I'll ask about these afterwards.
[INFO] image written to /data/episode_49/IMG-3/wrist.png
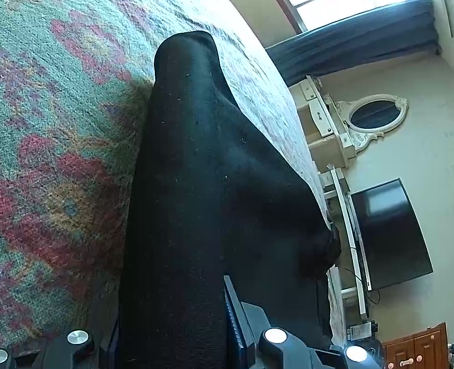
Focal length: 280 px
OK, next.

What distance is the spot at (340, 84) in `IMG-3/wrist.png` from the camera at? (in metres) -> 3.126 m
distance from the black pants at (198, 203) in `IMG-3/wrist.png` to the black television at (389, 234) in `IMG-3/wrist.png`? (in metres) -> 2.074 m
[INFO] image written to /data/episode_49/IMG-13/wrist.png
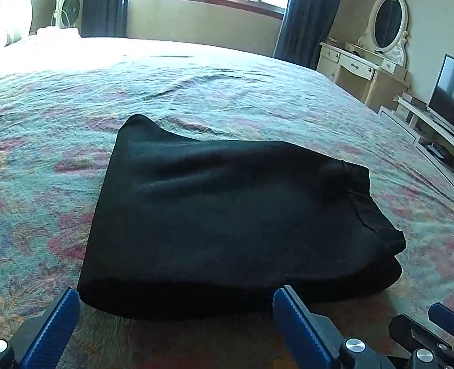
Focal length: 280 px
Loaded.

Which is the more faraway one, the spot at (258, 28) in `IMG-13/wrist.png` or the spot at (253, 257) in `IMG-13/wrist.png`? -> The spot at (258, 28) in `IMG-13/wrist.png`
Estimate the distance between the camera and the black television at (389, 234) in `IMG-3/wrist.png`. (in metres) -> 1.758 m
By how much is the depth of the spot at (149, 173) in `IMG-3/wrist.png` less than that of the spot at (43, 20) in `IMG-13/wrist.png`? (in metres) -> 1.549 m
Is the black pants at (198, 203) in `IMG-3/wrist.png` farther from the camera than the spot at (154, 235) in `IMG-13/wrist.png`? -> No
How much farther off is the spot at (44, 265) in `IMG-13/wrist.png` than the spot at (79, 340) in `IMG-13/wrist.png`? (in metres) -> 0.038 m
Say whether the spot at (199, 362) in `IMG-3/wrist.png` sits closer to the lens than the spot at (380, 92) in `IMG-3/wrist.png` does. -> Yes
